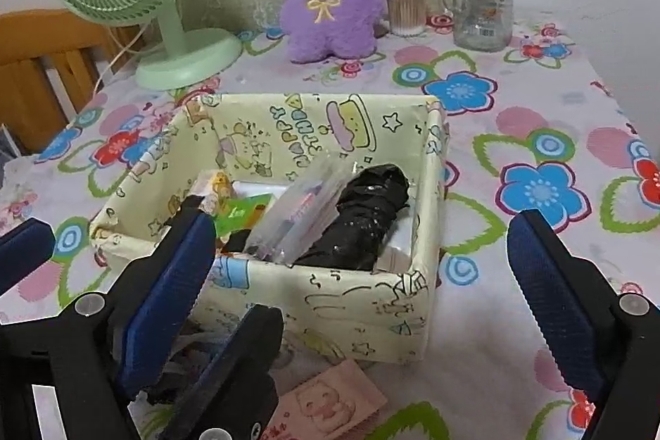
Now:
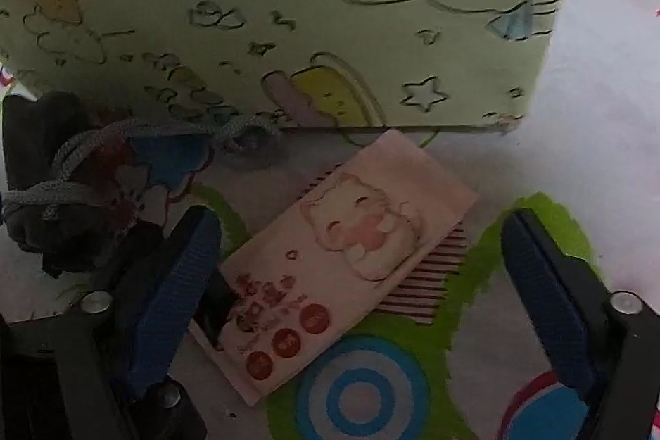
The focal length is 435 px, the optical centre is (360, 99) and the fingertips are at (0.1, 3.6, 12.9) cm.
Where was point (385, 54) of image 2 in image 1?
[340, 333]
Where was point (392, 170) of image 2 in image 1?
[345, 381]
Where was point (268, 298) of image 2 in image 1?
[272, 433]
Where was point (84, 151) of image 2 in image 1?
[180, 347]
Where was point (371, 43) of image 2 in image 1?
[332, 329]
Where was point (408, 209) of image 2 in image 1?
[349, 402]
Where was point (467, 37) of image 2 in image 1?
[379, 332]
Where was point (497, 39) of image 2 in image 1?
[395, 334]
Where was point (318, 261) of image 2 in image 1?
[299, 419]
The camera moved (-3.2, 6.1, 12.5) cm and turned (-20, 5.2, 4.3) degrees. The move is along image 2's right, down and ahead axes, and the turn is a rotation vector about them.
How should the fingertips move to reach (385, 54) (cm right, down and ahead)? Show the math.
In image 1: (340, 333)
Lens distortion: too large to triangulate
Depth: about 11.6 cm
Right of the camera = (x - centre x) * depth / focal length = (385 - 360) * 11.6 / 435 = 0.7 cm
Down from the camera = (y - centre y) * depth / focal length = (54 - 99) * 11.6 / 435 = -1.2 cm
Offset = (right, down, depth) - fingertips = (0.7, -1.2, 11.6) - (0.1, 3.6, 12.9) = (0.6, -4.8, -1.3) cm
Between the fingers? no
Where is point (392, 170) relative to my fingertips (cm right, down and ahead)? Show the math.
In image 1: (345, 381)
Lens distortion: large, but it has little effect on this depth
Corrected for the turn = (345, 381) rotated by (20, -5.2, -4.3) degrees = (323, 202)
Shift in x = 323 - 392 = -69 px
Pixels from centre = 323 - 360 = -37 px
Depth = (focal length * move right - pixels from centre * move ahead) / shift = (435 * (-3.2) - (-37) * 12.5) / (-69) = (-1392 - (-462.5)) / (-69) = -929.5 / (-69) = 13.5 cm
Right of the camera = (x - centre x) * depth / focal length = (392 - 360) * 13.5 / 435 = 1.0 cm
Down from the camera = (y - centre y) * depth / focal length = (170 - 99) * 13.5 / 435 = 2.2 cm
Offset = (right, down, depth) - fingertips = (1.0, 2.2, 13.5) - (0.1, 3.6, 12.9) = (0.9, -1.4, 0.6) cm
Between the fingers? maybe
